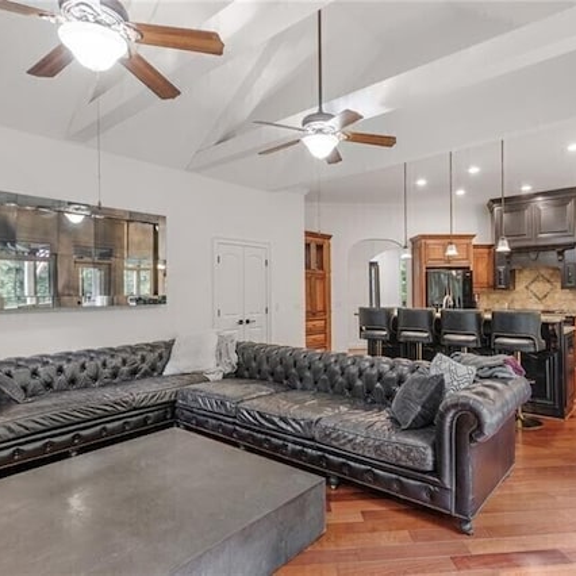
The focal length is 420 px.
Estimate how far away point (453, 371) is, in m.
2.875
